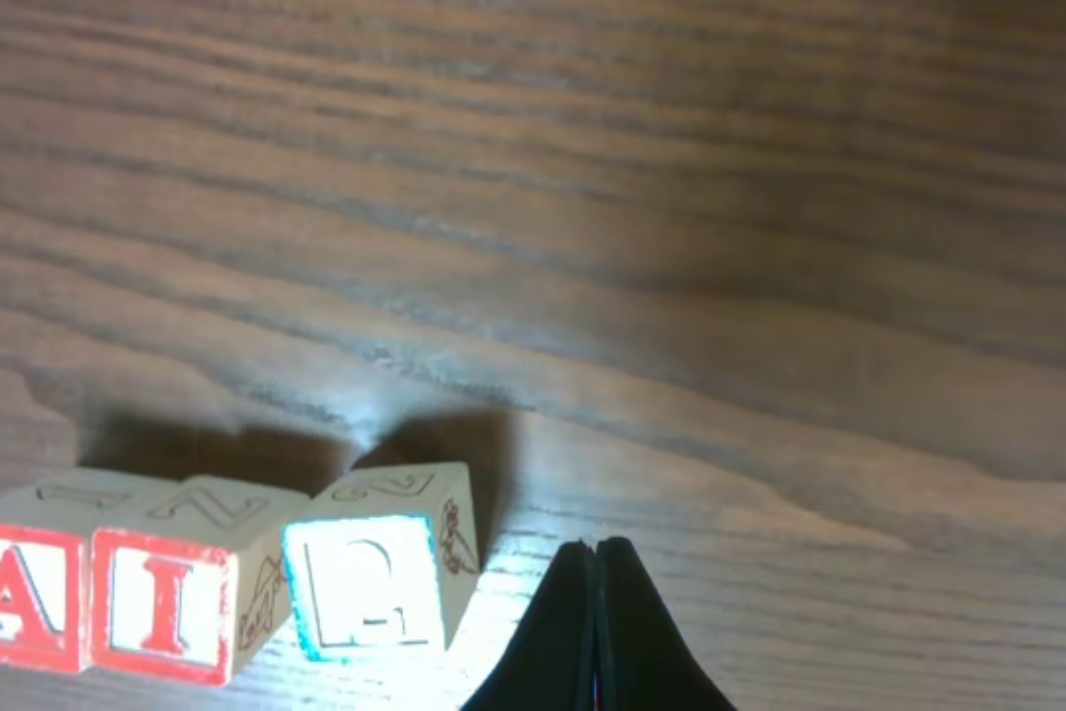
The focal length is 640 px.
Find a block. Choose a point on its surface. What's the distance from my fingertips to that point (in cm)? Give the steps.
Where the fingertips would meet: pixel (585, 588), depth ≈ 9.5 cm
Block: pixel (28, 530), depth ≈ 12.6 cm
Forward = object depth − fingertip depth = 12.6 − 9.5 = 3.1 cm
Right of the fingertips ≈ -11.0 cm
Down from the fingertips ≈ 0.0 cm
Straight-line distance = √(forward² + right² + down²) = √(3.1² + (-11.0)² + 0.0²) = 11.4 cm
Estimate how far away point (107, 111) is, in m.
0.142
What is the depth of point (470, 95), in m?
0.137
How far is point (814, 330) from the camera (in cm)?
13.9
